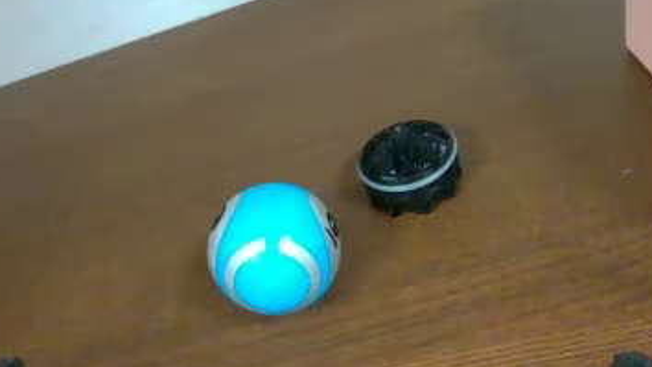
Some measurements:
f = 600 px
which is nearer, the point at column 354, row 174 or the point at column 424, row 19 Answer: the point at column 354, row 174
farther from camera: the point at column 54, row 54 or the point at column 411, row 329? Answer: the point at column 54, row 54
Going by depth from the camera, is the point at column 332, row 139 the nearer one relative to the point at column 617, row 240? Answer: no
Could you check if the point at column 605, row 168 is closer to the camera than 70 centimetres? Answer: yes
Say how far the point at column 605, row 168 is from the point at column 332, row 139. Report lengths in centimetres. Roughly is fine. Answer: 16 centimetres
